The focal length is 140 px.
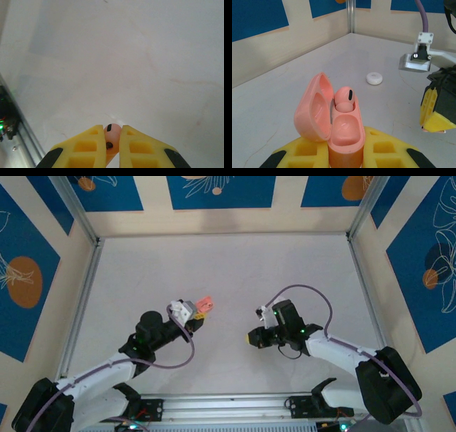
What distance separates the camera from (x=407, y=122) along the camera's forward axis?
1.002 feet

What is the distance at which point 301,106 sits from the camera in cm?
6.8

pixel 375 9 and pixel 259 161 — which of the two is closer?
pixel 259 161

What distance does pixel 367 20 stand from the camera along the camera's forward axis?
77.4 centimetres

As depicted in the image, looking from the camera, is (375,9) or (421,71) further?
(375,9)

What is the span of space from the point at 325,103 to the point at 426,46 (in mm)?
184

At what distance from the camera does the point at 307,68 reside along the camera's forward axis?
524 mm

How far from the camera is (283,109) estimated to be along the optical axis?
1.187 ft

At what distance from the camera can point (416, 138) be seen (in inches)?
10.75

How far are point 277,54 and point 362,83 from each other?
377 mm

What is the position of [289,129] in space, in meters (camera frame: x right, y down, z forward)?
(-0.125, 0.103, 0.313)

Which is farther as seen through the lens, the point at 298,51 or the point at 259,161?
the point at 298,51

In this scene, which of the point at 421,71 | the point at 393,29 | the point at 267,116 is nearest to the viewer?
the point at 421,71

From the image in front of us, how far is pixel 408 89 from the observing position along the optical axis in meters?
0.391

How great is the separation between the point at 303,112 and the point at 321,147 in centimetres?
2.0

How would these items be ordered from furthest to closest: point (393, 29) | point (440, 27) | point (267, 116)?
point (393, 29) > point (440, 27) > point (267, 116)

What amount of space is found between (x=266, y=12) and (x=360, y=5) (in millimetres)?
494

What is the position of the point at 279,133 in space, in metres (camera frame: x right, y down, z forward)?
(-0.145, 0.110, 0.305)

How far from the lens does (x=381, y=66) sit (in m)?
0.504

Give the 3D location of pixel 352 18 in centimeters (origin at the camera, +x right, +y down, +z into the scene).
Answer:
(5.0, -38.7, 81.5)

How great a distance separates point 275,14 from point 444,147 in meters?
0.638

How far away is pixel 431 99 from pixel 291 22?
0.574 metres

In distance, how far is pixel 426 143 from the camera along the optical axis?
26.4 centimetres
